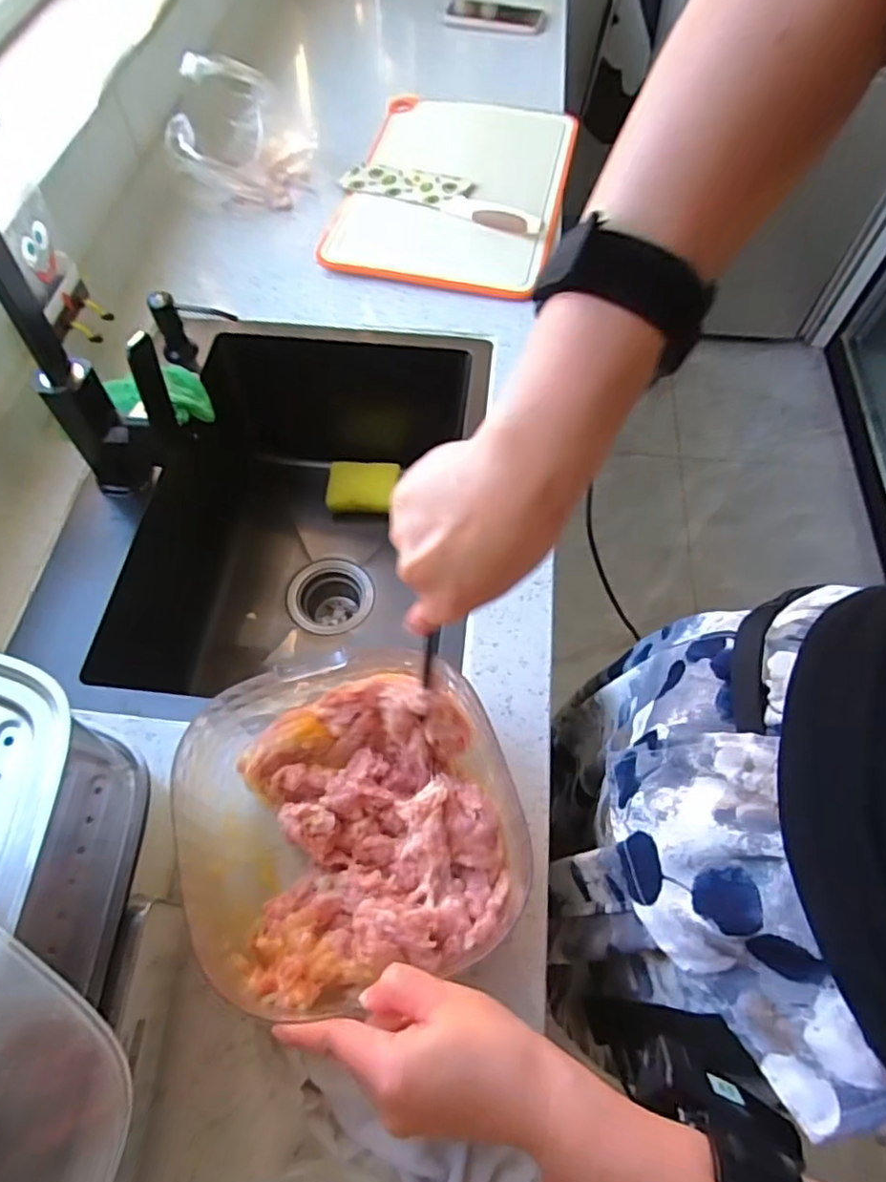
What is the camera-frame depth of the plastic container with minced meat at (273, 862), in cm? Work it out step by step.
Opposite edges: (348, 652), (345, 1014)
Physical size across the view ≈ 23.9 cm
Size in pixels = √((348 - 345)² + (1014 - 652)²) = 362 px
Focal length ≈ 600 px
Distance = focal length · physical size / size in pixels = 600 · 23.9 / 362 = 39.6 cm
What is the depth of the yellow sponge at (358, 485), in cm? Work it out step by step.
Opposite edges: (326, 486), (395, 486)
Physical size across the view ≈ 9.4 cm
Size in pixels = 395 - 326 = 69 px
Distance = focal length · physical size / size in pixels = 600 · 9.4 / 69 = 81.7 cm
